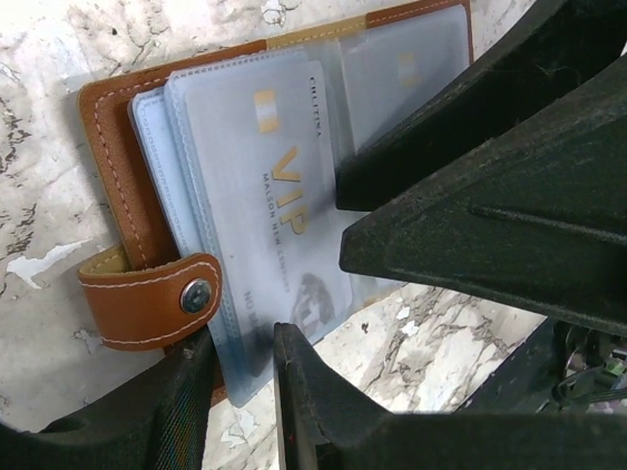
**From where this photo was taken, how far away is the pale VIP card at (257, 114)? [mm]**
135 mm

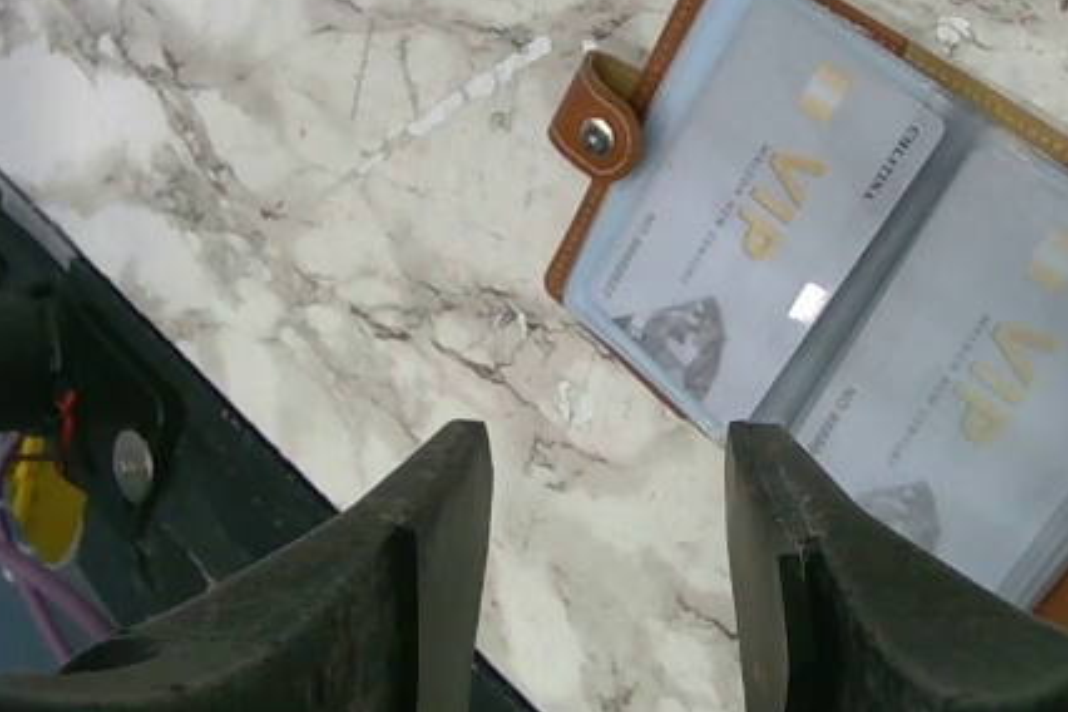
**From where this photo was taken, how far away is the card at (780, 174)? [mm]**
240 mm

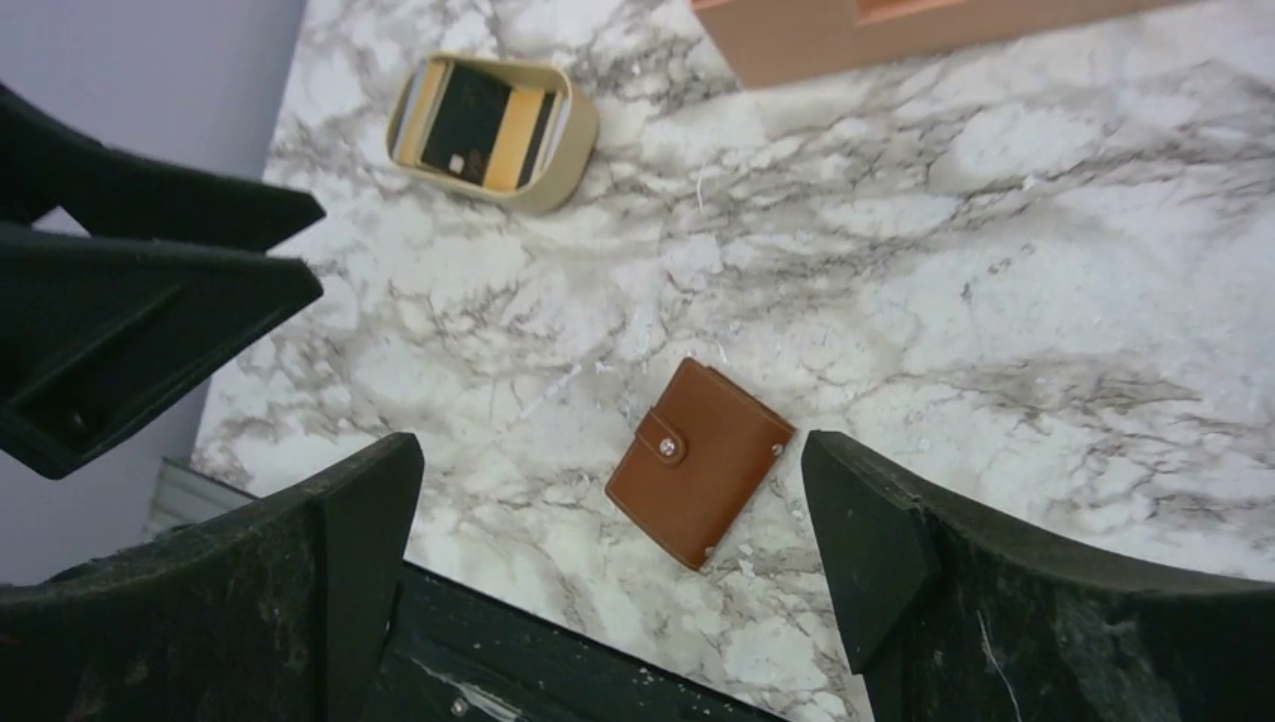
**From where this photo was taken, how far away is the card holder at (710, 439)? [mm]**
387 mm

